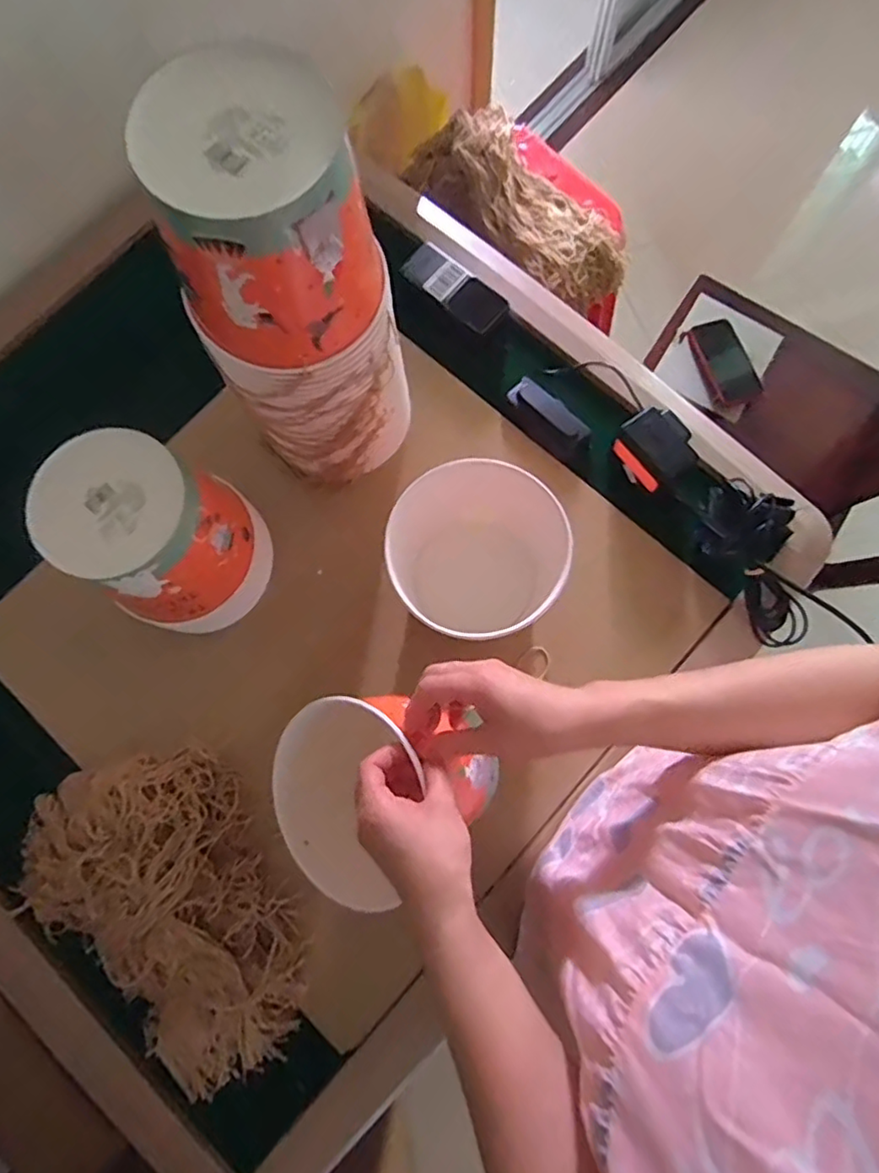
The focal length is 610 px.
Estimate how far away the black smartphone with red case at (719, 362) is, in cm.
106.1
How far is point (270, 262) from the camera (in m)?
0.449
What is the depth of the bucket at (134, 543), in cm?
57.9
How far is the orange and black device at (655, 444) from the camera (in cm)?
64.8
